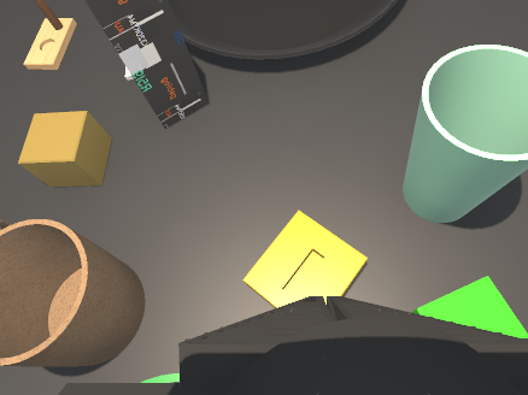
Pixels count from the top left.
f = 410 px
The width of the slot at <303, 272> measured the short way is 1.0 centimetres.
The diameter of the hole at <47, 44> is 1.6 centimetres.
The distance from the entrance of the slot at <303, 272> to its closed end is 0.7 centimetres.
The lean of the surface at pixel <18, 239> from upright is 0 deg.
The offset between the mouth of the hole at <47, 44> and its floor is 0.4 centimetres.
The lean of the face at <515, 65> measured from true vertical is 5 deg.
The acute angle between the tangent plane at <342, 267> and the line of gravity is 90 deg.
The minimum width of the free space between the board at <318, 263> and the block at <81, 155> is 14.5 centimetres.
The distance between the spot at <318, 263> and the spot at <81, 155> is 19.0 centimetres.
